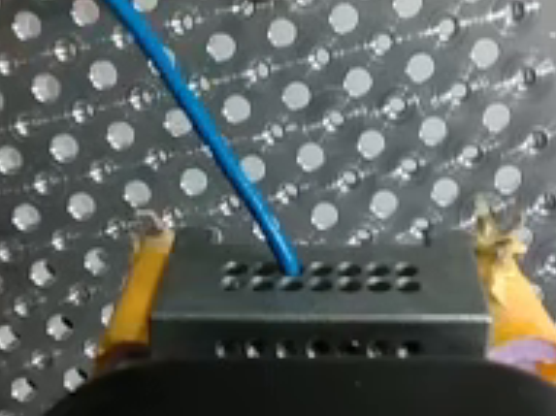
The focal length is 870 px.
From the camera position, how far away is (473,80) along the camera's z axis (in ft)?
0.89

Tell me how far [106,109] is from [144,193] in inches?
1.20

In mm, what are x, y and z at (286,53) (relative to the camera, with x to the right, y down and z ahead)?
(3, -49, 278)

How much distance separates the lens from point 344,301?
0.366 feet

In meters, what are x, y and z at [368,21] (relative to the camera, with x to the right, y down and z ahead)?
(0.028, -0.058, 0.272)

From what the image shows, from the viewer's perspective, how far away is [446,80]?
272 mm

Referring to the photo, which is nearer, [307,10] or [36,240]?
[307,10]

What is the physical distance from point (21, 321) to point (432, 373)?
0.819 ft

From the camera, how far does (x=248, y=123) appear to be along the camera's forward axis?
0.935ft

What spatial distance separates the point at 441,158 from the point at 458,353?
0.17 m

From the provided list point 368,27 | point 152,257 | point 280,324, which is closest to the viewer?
point 280,324

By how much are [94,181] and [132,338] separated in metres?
0.19

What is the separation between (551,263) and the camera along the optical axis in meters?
0.28

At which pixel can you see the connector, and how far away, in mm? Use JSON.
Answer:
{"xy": [388, 301], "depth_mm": 111}

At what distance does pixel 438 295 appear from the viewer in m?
0.11

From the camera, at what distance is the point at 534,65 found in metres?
0.27

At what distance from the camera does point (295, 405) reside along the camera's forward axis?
8.4cm

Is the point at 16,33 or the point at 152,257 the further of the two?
the point at 16,33
